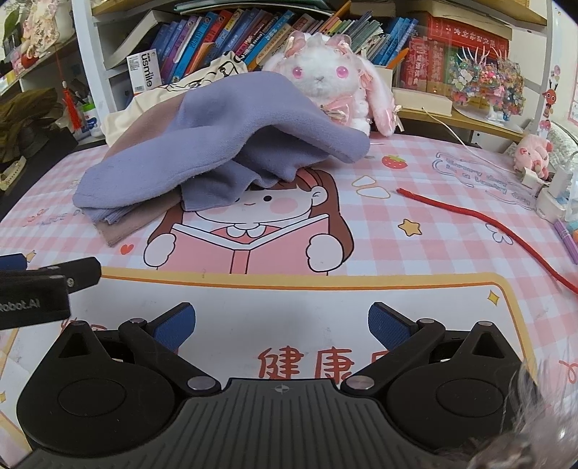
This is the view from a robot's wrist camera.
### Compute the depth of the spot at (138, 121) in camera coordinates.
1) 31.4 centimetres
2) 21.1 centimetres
1)

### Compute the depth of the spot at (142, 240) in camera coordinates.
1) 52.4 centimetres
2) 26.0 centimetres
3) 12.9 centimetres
2)

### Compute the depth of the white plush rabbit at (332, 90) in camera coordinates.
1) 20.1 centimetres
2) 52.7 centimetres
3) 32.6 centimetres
3)

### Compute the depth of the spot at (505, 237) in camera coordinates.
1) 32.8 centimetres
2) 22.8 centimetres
2)

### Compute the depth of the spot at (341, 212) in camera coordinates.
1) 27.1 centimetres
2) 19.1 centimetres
1)

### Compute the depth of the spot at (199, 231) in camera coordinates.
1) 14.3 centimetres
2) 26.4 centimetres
2)

